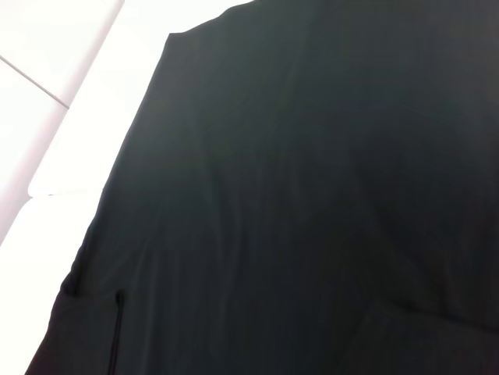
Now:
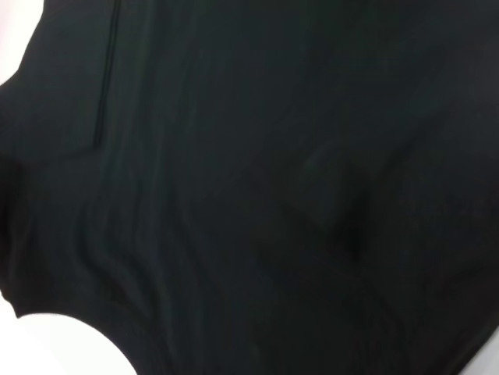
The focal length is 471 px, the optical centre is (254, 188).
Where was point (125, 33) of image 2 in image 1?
[128, 359]
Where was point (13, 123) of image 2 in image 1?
out of view
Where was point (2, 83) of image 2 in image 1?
out of view
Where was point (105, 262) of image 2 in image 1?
out of view
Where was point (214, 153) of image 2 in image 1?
out of view
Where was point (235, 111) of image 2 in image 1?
out of view
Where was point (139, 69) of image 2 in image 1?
out of view
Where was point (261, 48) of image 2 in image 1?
out of view
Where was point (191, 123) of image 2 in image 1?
out of view
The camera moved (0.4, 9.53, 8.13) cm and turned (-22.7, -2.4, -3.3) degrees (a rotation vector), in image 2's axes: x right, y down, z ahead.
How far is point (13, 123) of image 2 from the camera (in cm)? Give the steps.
Match in image 1: out of view, so can't triangulate
Depth ≈ 46.8 cm
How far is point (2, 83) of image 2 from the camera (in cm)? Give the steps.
Match in image 1: out of view, so can't triangulate
Depth ≈ 50.4 cm
